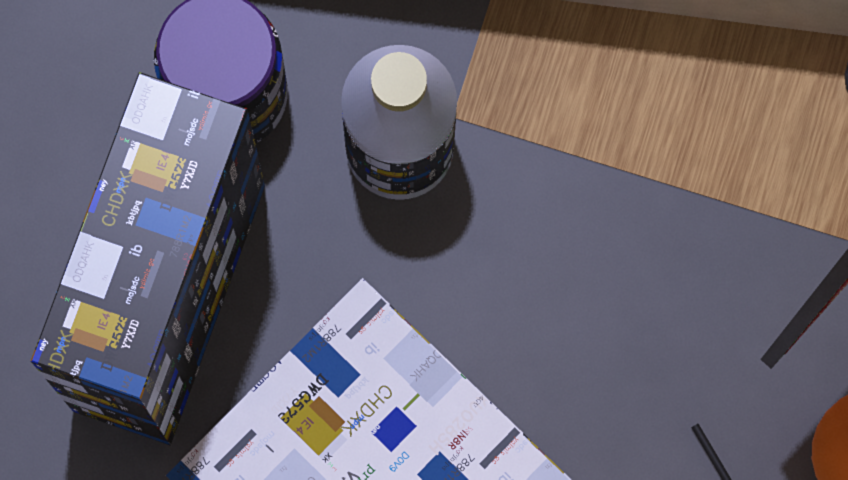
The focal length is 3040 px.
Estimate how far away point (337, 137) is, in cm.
181.0
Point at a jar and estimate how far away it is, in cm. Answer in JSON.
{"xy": [225, 57], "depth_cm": 170.6}
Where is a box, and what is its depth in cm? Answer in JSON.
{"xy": [152, 259], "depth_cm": 158.7}
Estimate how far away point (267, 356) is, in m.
1.785
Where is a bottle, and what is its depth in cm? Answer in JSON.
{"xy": [399, 121], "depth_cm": 166.4}
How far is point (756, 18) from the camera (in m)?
1.809
